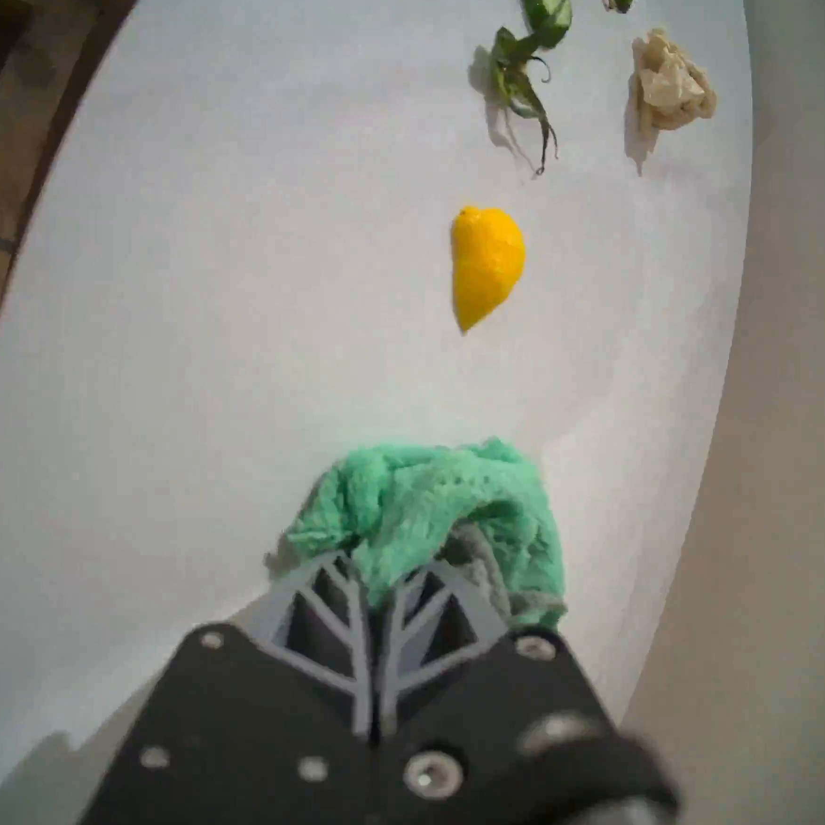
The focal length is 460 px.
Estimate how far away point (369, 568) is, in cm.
9.4
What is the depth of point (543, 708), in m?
0.056
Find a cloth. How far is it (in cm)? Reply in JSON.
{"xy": [428, 507], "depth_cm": 9.8}
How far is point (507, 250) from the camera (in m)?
0.136
